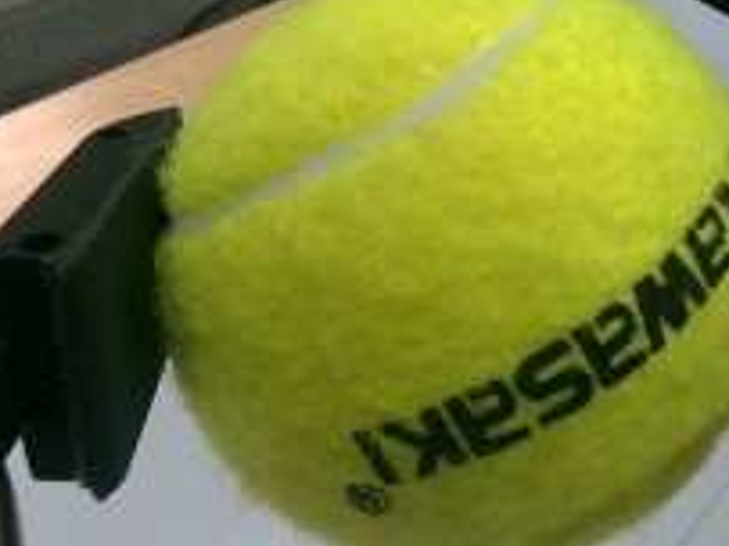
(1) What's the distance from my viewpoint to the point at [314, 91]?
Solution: Roughly 80 mm
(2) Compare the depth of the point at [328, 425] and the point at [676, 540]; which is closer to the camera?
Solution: The point at [328, 425]
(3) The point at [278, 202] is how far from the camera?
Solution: Roughly 79 mm
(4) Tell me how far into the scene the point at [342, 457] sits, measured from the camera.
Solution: Roughly 82 mm
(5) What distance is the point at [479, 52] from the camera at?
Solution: Roughly 76 mm
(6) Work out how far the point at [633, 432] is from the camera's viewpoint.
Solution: Roughly 78 mm
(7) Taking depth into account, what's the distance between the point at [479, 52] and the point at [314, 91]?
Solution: Roughly 17 mm
